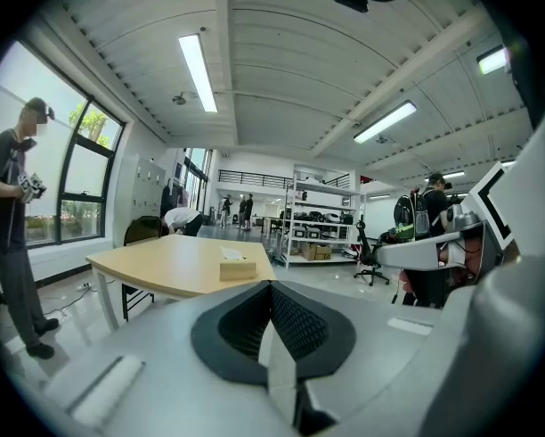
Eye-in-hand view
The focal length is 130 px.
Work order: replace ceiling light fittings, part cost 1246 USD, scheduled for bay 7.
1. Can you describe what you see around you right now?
I see a bright, open indoor workspace with a white ceiling, strip lights and large windows on the left. A light wooden table stands in front of me, with white shelving further back. Several people are around the room, including one standing on the left in a dark cap and dark clothes.
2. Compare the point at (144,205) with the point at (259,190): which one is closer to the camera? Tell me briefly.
The point at (144,205), by the look of it.
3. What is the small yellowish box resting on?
It is resting on the light wooden table.
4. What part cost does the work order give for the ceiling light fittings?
1246 USD
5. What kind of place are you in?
A large indoor workshop or lab
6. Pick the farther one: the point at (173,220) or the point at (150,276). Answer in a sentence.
The more distant is the point at (173,220).
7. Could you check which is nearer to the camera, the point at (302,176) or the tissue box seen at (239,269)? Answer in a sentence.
The tissue box seen at (239,269) is closer to the camera.
